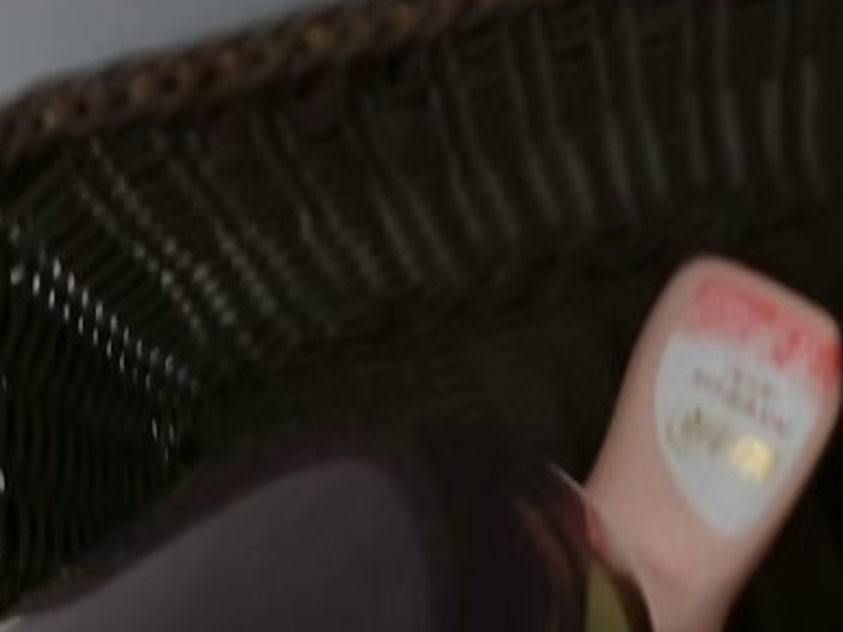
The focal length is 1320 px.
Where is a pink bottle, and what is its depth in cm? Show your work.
Location: (730, 391)
Endpoints: (613, 424), (787, 510)
Size in pixels = sqrt((787 - 613)^2 + (510 - 424)^2) = 194 px
Actual size: about 4.7 cm
Distance from the camera = focal length * actual size / size in pixels = 1320 * 4.7 / 194 = 32.0 cm
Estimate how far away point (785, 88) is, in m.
0.369
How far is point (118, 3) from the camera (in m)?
0.402
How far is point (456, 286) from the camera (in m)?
0.384
